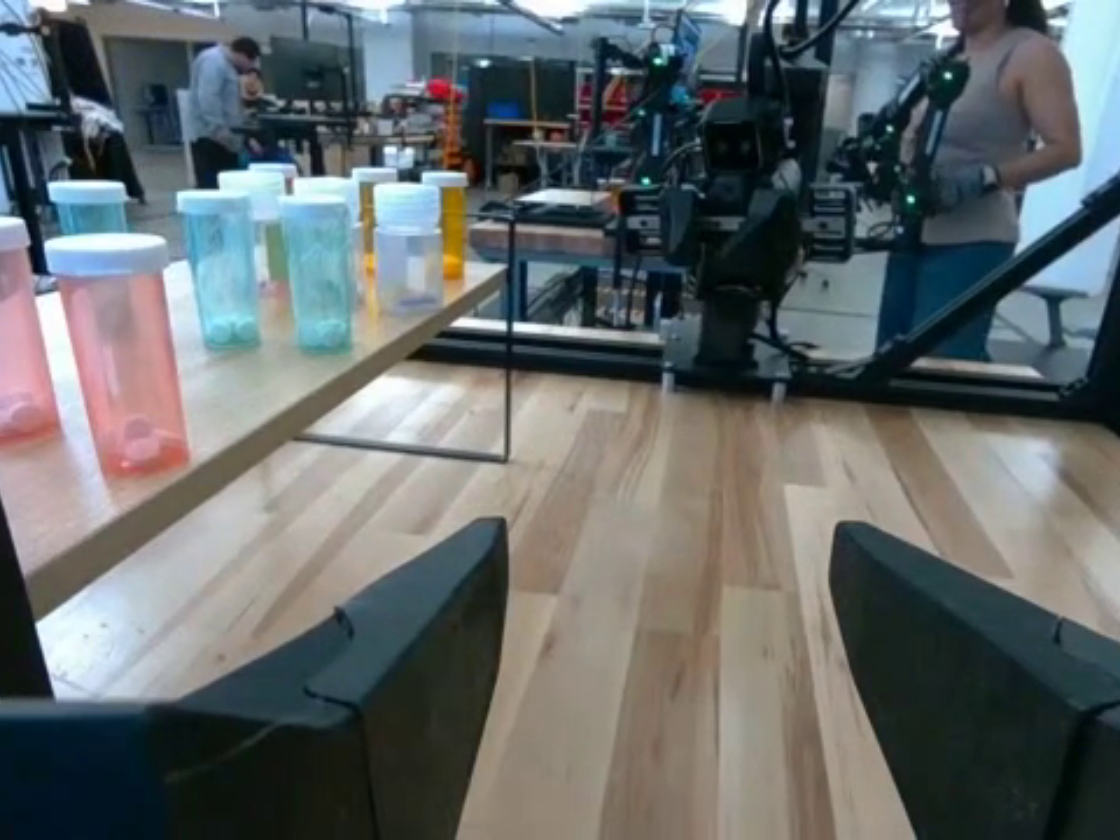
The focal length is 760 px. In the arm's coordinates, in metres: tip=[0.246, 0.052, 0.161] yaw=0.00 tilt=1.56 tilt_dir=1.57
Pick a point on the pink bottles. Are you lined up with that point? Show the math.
Pink bottles: pixel (117, 351)
Spot straight below the gripper: below the image
Offset right in the image: about -0.145 m
Offset up in the image: about 0.099 m
Image right, in the arm's axes = (cos(yaw), sin(yaw)) = (cos(0.00), sin(0.00)) = (1.000, 0.000)
Image up, in the arm's axes = (-sin(yaw), cos(yaw)) = (0.000, 1.000)
Move = offset right * image right + offset up * image up = -0.145 * (1.000, 0.000) + 0.099 * (0.000, 1.000) = (-0.145, 0.099) m
Target = tip + move = (0.246, 0.052) + (-0.145, 0.099) = (0.101, 0.151) m
Distance to move = sqrt((-0.145)^2 + 0.099^2) = 0.176 m
Lined up (within 0.02 m)? 0.176 >= 0.02, so no
